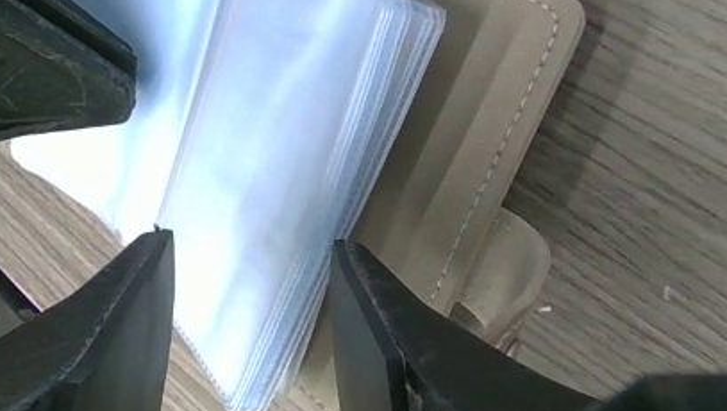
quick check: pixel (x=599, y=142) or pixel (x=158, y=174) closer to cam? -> pixel (x=599, y=142)
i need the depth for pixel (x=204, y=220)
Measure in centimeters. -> 18.0
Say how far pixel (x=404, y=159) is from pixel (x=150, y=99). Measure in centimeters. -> 6.8
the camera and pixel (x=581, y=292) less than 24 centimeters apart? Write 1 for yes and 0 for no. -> 1
